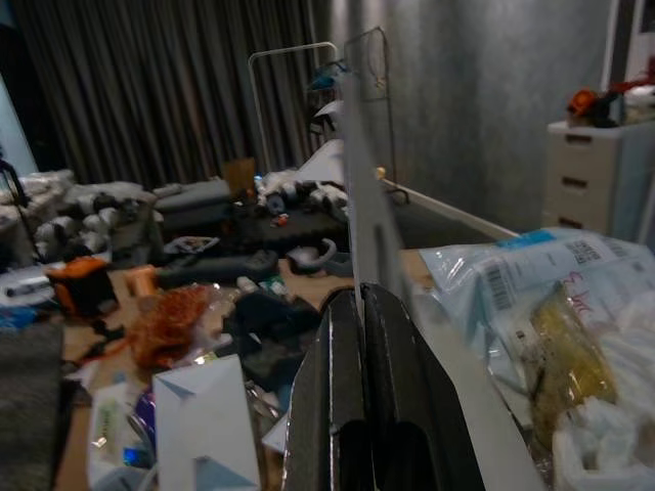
Prompt: Would you say the point at <560, 470> lies more than 10 cm from where the camera is? Write 1 for yes and 0 for no.
Response: 1

Prompt: Would you say the point at <500, 275> lies more than 20 cm from where the camera is? Write 1 for yes and 0 for no.
Response: 1

Prompt: Would you say the point at <555, 323> lies more than 52 cm from where the camera is? Write 1 for yes and 0 for no.
Response: 0

Prompt: Would you say the point at <97, 364> lies more than 30 cm from where the camera is? Write 1 for yes and 0 for no.
Response: 1

Prompt: Would you say the point at <138, 471> lies more than 15 cm from where the camera is? Write 1 for yes and 0 for no.
Response: 1

Prompt: Would you say the point at <504, 316> lies more than 70 cm from where the camera is? Write 1 for yes and 0 for no.
Response: 0

